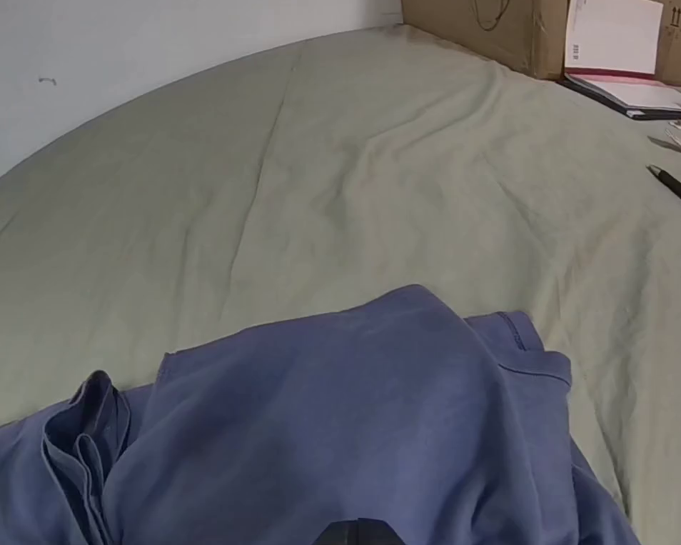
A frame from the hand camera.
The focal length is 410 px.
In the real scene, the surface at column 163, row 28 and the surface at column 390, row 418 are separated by 107.7 cm, point to point.
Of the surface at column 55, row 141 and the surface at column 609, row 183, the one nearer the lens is the surface at column 609, row 183.
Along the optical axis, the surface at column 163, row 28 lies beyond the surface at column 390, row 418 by 69.6 cm.
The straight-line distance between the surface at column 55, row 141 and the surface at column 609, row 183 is 117.9 cm.
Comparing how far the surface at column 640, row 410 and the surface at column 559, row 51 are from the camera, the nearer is the surface at column 640, row 410.
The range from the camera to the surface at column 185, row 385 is 20.4 cm.
